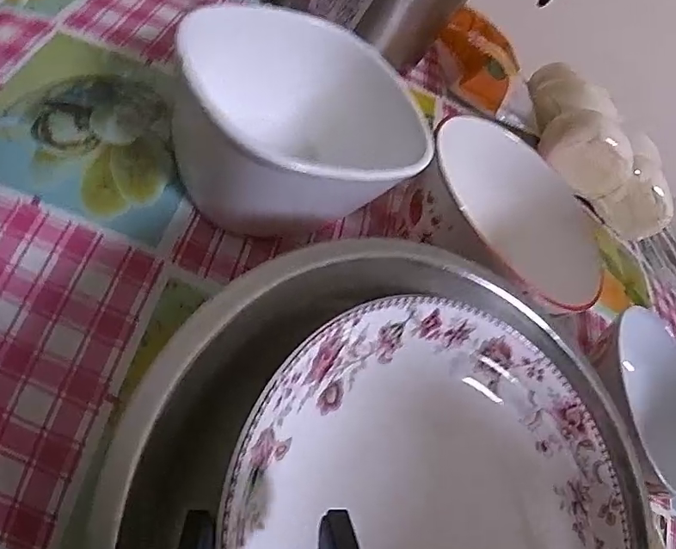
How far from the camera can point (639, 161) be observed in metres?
0.40

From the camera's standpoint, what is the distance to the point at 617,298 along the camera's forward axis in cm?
37.9

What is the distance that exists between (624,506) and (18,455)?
24.2 centimetres

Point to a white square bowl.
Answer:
(290, 143)

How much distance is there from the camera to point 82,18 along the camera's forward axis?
0.26m

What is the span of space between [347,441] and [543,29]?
510 millimetres

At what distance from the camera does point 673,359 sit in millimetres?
293

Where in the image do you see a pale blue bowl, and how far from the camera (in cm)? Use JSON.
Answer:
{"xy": [665, 402], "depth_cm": 29.4}

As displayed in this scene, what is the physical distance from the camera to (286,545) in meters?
0.13

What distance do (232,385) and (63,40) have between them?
0.772 feet

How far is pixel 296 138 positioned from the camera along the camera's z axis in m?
0.28

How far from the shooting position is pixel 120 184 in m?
0.21

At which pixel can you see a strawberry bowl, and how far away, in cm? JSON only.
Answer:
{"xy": [513, 212], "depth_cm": 28.7}

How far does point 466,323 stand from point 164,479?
0.12 m

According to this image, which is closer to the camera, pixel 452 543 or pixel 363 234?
pixel 452 543

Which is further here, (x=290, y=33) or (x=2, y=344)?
(x=290, y=33)

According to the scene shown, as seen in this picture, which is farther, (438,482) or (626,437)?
(626,437)

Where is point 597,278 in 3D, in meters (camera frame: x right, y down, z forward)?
(0.135, -0.004, 0.252)

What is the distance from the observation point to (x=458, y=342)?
0.19 metres

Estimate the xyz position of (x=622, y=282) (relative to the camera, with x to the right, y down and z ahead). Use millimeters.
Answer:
(236, -5, 395)

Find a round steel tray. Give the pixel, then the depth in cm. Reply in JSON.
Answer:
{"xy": [178, 420], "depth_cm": 11.5}
